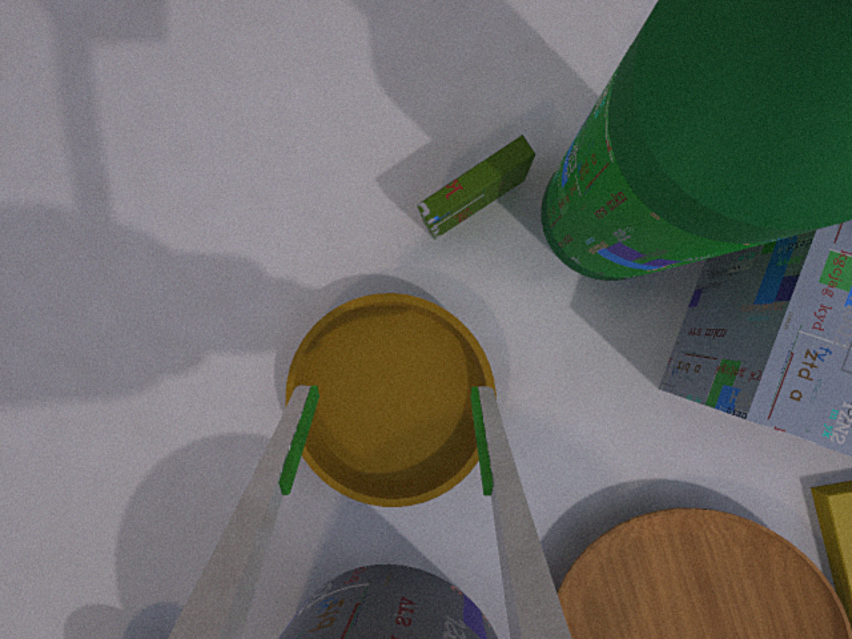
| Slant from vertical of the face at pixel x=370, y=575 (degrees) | 6° |
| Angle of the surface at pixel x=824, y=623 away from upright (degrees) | 57° |
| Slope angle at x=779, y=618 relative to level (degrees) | 0° |
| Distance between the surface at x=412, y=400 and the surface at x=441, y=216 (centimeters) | 9 cm |
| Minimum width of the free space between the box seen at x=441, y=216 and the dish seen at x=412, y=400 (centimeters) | 3 cm |
